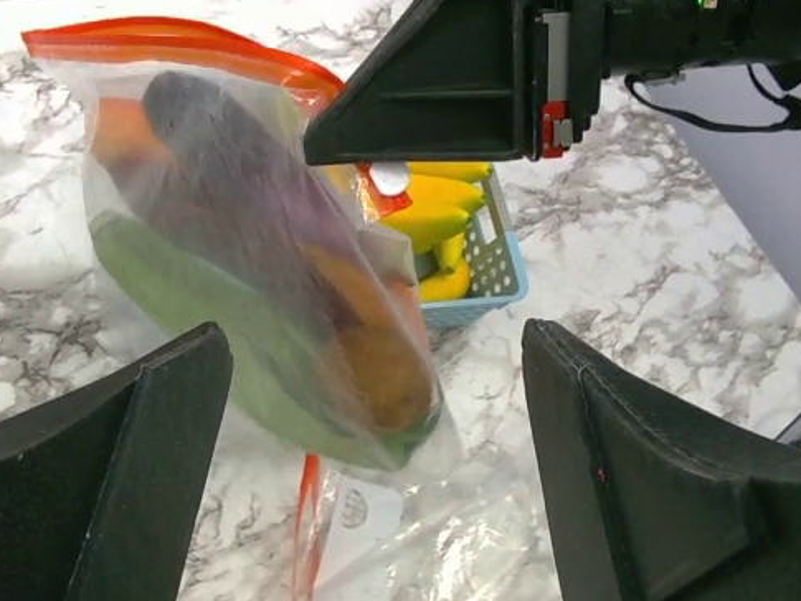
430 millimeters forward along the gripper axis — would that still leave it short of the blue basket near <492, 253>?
nope
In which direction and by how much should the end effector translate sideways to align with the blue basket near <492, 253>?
right: 87 millimeters
